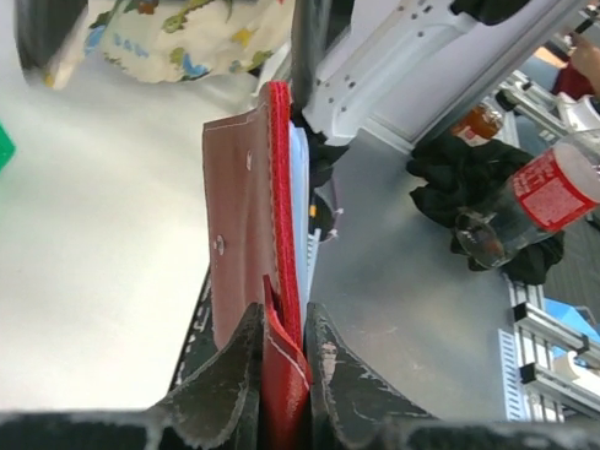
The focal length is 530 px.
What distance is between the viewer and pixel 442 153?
3.009ft

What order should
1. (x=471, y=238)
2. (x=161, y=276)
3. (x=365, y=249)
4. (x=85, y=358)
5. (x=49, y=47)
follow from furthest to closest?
(x=471, y=238) > (x=365, y=249) > (x=161, y=276) > (x=85, y=358) > (x=49, y=47)

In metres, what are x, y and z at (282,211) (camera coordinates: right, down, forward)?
(-0.004, -0.003, 0.117)

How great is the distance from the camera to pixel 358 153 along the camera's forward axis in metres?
0.888

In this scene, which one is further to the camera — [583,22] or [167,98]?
[583,22]

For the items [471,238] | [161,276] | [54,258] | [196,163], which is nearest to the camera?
[54,258]

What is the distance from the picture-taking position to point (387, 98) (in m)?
0.938

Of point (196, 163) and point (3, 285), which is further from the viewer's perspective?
point (196, 163)

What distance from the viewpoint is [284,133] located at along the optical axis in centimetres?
11.9

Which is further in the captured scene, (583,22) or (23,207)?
(583,22)

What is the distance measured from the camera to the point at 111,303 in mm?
525

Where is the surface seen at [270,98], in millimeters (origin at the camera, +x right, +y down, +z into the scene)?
(-7, -28, 119)

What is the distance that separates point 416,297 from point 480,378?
145 millimetres

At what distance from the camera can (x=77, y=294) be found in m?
0.512

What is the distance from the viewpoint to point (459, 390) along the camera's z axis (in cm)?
71.4

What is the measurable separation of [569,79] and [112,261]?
1.498 m

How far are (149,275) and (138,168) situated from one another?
5.59 inches

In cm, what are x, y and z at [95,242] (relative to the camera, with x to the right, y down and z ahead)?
(-21.5, 1.8, 55.2)

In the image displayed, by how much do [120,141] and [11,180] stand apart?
0.458ft

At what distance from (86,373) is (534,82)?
1.437m

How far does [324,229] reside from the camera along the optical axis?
74.2 cm

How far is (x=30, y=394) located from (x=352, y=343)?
0.368 m

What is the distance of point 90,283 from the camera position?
0.524 meters
